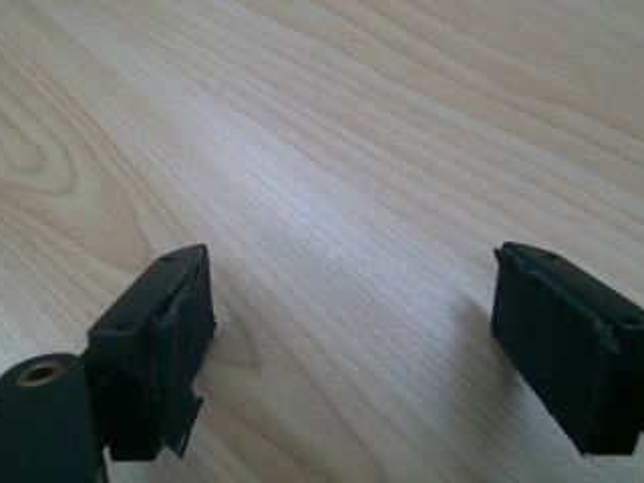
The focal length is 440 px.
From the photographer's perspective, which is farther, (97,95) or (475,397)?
(97,95)

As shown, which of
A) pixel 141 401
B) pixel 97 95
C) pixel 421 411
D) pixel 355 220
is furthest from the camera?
pixel 97 95

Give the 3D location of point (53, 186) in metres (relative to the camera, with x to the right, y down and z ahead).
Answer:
(-0.079, -0.016, 0.127)

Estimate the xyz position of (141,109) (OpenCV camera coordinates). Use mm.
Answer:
(-59, -43, 142)

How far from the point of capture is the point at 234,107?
0.470ft

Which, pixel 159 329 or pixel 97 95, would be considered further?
pixel 97 95

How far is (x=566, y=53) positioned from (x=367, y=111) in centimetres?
8.0

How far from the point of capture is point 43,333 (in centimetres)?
10.6

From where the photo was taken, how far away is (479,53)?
0.521 feet

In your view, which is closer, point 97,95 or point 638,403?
point 638,403

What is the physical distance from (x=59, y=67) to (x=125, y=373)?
0.14 m

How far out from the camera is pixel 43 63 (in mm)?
153

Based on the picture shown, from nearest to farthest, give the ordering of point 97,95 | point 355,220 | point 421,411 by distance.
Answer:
point 421,411, point 355,220, point 97,95

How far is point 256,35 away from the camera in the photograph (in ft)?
0.53

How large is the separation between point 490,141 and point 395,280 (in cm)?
5.8

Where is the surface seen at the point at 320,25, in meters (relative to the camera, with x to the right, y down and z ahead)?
(0.000, -0.082, 0.166)

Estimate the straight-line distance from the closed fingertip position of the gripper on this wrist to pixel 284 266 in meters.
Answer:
0.02

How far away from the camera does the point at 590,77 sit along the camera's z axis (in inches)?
6.00

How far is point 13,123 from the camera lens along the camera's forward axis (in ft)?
0.46

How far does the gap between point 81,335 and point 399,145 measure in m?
0.10

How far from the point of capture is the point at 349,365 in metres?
0.10

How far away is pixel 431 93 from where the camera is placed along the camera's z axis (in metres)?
0.15

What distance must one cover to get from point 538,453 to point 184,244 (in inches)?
3.87

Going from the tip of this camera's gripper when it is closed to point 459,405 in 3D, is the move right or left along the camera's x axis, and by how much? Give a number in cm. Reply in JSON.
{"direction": "right", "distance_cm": 2.4}

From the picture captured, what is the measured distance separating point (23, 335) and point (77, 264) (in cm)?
2.1

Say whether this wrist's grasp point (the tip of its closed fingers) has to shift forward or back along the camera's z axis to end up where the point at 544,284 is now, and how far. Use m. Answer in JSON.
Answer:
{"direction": "back", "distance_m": 0.038}

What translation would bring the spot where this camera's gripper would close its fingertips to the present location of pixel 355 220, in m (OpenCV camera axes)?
(0.002, -0.012, 0.010)
